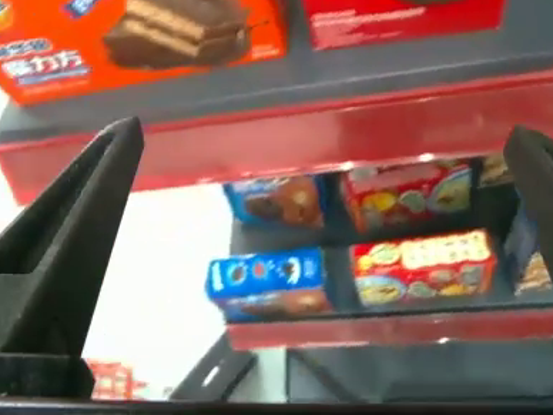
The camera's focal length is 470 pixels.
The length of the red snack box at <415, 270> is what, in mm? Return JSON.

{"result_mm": 142}

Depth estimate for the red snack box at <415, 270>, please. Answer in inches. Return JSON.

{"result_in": 19.6}

